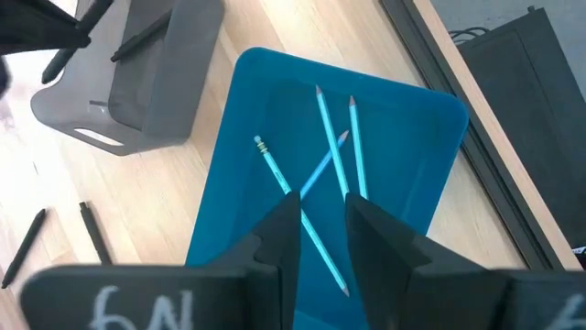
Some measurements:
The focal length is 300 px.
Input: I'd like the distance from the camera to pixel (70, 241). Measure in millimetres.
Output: The camera sees pixel (70, 241) at a depth of 401 millimetres.
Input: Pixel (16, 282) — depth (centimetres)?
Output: In camera coordinates, pixel (16, 282) has a depth of 43.2 centimetres.
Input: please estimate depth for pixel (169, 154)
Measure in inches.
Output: From the viewpoint of this photo, pixel (169, 154) is 13.9 inches away.
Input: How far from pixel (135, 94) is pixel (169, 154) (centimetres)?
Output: The estimated distance from pixel (135, 94) to pixel (169, 154) is 8.5 centimetres.
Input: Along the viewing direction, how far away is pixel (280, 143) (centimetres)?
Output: The distance from the camera to pixel (280, 143) is 31.2 centimetres.
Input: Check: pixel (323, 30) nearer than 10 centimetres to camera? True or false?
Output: False
